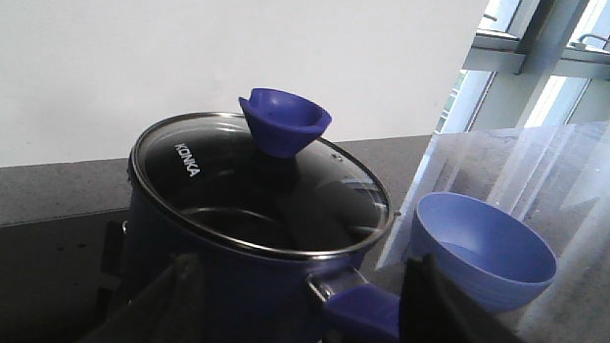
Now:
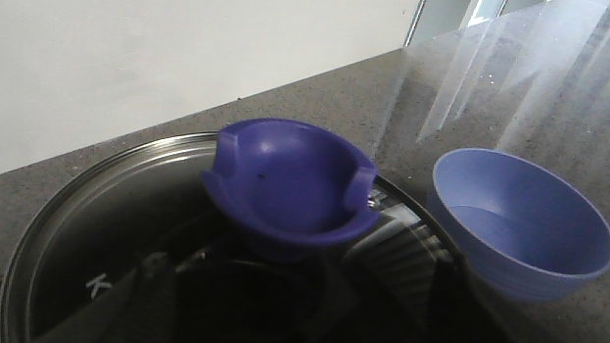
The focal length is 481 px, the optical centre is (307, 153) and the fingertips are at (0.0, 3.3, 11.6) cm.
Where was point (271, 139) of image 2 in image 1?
[279, 99]
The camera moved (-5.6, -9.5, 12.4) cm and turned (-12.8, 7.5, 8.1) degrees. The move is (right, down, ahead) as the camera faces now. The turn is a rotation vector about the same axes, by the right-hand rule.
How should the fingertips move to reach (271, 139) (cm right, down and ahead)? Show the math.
In image 1: (279, 99)
Lens distortion: small
Corrected for the turn = (279, 99) rotated by (12.8, -7.5, -8.1) degrees = (196, -7)
Shift in y = -7 − 139 = -146 px
Pixels from centre = -7 − 153 = -160 px
Depth = (focal length × move down − pixels from centre × move ahead) / shift = (481 × (-9.5) − (-160) × 12.4) / (-146) = (-4569.5 − (-1984)) / (-146) = -2585.5 / (-146) = 17.7 cm
Right of the camera = (x − centre x) × depth / focal length = (271 − 307) × 17.7 / 481 = -1.3 cm
Down from the camera = (y − centre y) × depth / focal length = (139 − 153) × 17.7 / 481 = -0.5 cm
From the fingertips = (right, down, depth) − fingertips = (-1.3, -0.5, 17.7) − (0.0, 3.3, 11.6) = (-1.3, -3.8, 6.1) cm
Between the fingers? no
